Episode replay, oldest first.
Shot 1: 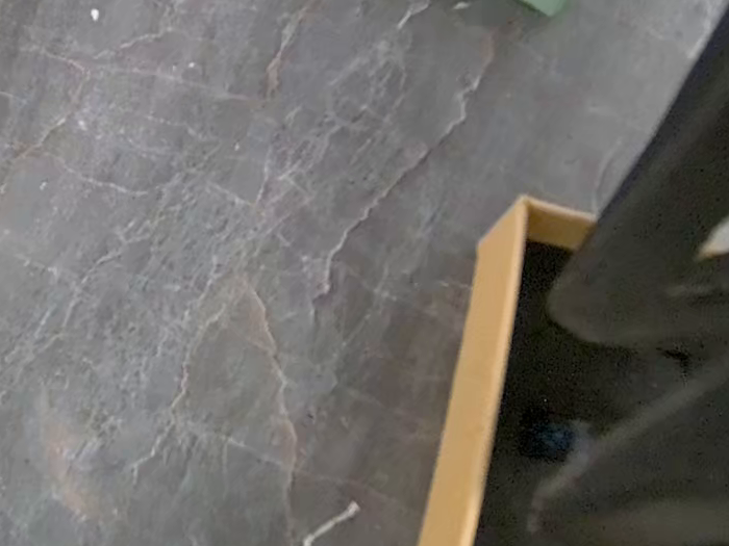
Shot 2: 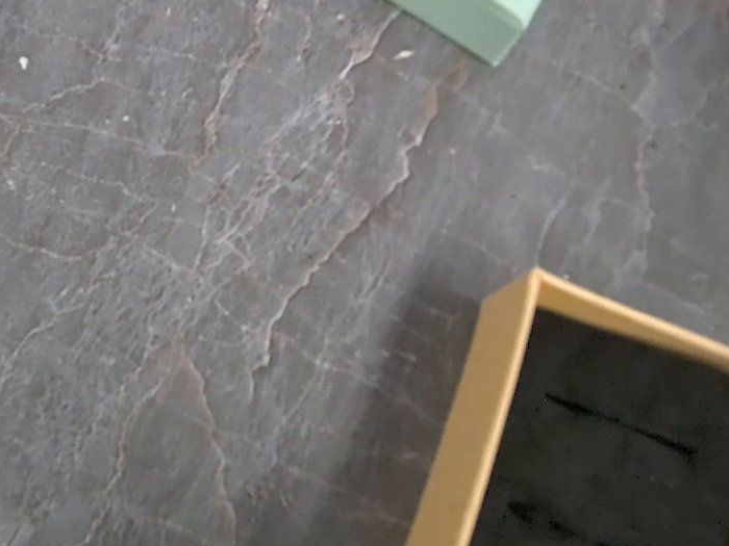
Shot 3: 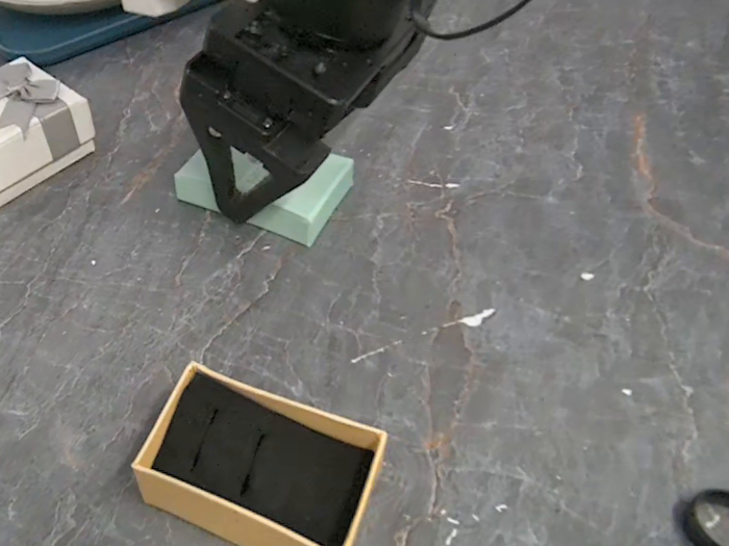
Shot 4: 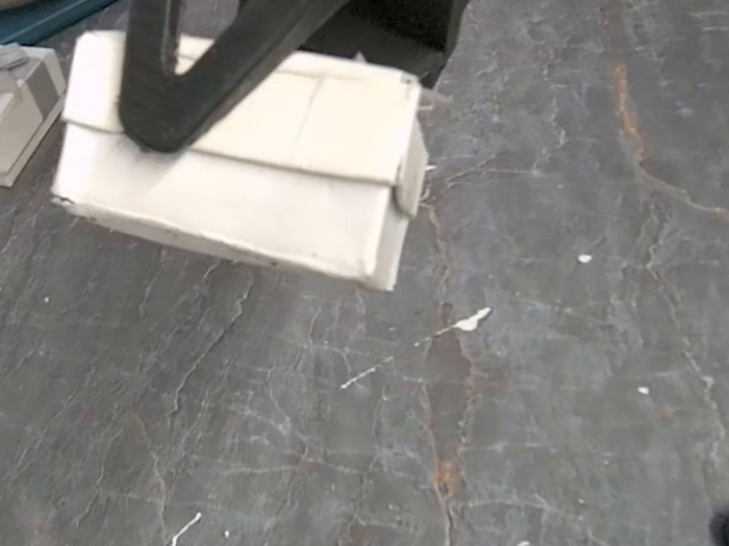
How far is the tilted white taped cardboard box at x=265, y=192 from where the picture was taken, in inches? 5.4 inches
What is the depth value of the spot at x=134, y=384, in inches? 10.8 inches
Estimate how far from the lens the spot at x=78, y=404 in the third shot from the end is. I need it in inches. 5.4 inches
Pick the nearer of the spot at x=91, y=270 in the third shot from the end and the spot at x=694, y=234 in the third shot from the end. the spot at x=91, y=270 in the third shot from the end
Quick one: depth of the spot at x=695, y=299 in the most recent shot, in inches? 12.2 inches
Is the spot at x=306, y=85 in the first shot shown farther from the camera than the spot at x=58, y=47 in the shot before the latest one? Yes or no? no
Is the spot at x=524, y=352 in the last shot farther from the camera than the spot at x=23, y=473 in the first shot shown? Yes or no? yes
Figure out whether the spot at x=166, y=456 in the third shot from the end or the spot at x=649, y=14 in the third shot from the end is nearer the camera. the spot at x=166, y=456 in the third shot from the end
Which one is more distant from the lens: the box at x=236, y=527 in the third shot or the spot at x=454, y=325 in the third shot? the spot at x=454, y=325 in the third shot
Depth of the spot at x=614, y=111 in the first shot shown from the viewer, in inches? 6.9 inches
